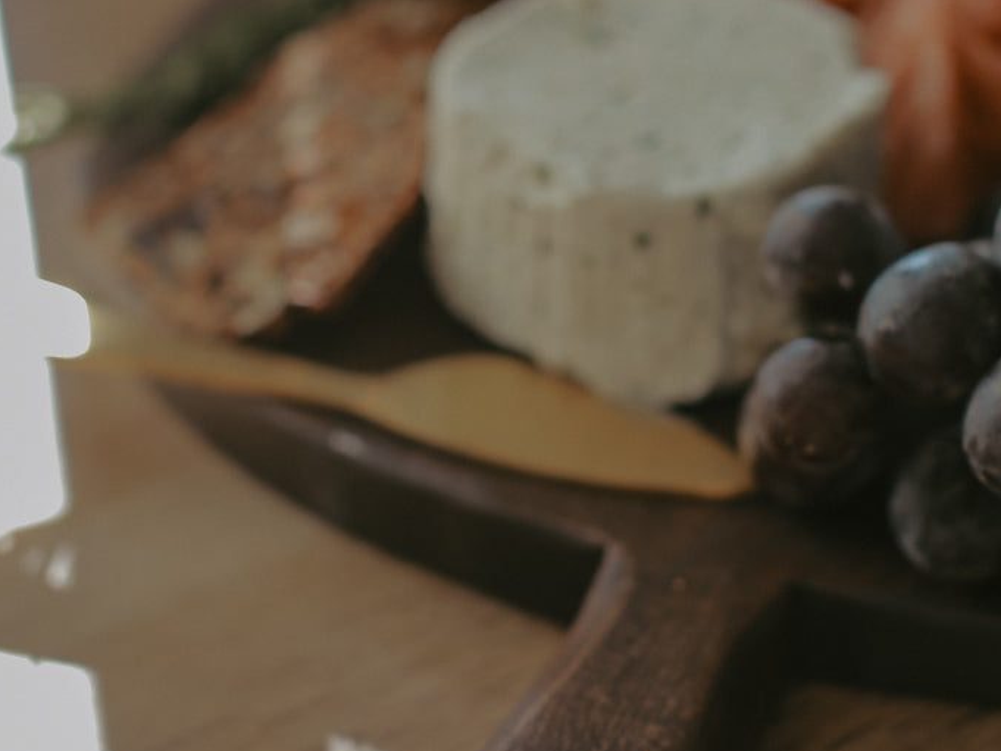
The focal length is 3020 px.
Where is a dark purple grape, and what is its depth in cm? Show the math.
Pixel: (935, 322)
Edges: (882, 384), (991, 262)
Apparent span = sqrt((991 - 882)^2 + (384 - 262)^2) = 164 px
True span: about 2.5 cm
Depth = focal length * true span / apparent span = 3020 * 2.5 / 164 = 46.0 cm
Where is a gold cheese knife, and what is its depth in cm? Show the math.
Pixel: (444, 410)
Edges: (61, 357), (748, 476)
Apparent span = sqrt((748 - 61)^2 + (476 - 357)^2) = 697 px
True span: about 12.4 cm
Depth = focal length * true span / apparent span = 3020 * 12.4 / 697 = 53.7 cm
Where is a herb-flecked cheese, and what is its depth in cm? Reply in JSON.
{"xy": [635, 169], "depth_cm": 53.8}
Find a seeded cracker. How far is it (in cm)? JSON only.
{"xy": [288, 172], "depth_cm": 58.7}
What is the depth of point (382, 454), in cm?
52.2
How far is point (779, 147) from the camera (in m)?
0.541
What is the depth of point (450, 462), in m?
0.522
